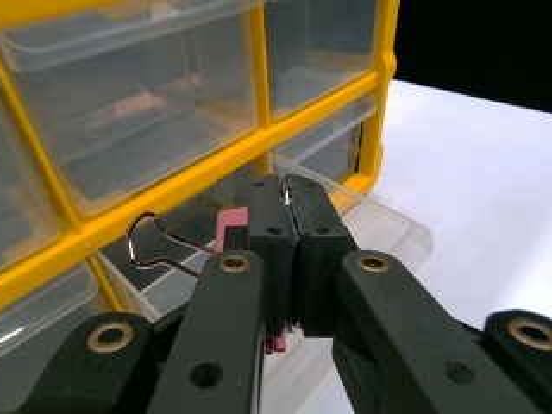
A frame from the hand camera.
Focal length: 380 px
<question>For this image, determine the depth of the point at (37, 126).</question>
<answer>132 millimetres</answer>
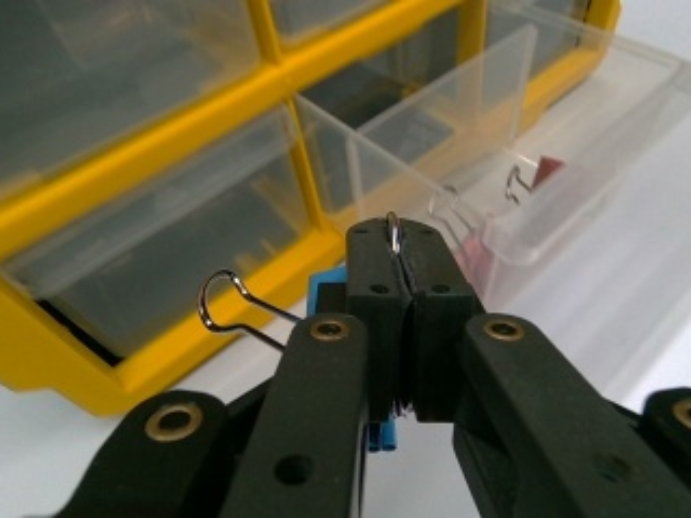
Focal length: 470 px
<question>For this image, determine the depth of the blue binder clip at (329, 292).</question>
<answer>102 millimetres</answer>
